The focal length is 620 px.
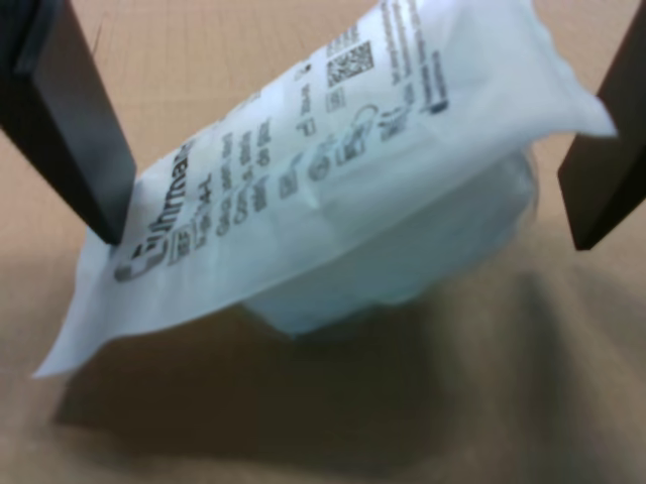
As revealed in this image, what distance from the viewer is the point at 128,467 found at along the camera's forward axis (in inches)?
3.64

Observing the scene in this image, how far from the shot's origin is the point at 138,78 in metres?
0.19

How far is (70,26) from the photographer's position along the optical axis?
0.310 feet

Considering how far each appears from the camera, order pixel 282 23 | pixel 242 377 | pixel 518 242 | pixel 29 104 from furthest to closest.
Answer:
1. pixel 282 23
2. pixel 518 242
3. pixel 242 377
4. pixel 29 104

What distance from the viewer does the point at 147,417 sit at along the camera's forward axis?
99 mm

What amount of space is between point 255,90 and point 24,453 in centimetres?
12.6

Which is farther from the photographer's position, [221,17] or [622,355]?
[221,17]

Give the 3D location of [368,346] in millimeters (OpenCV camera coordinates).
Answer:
(8, 19, 111)

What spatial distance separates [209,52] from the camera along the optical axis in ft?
0.69

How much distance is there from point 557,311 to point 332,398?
0.156ft

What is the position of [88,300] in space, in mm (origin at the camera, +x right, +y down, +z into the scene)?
(-43, 11, 113)

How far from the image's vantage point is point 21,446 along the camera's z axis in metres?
0.10

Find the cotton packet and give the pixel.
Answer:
[333,193]

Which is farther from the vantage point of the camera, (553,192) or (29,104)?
(553,192)

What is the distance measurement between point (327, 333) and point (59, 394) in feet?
0.15

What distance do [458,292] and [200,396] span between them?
53mm

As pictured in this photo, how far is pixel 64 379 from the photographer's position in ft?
0.34

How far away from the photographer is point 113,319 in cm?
10.6
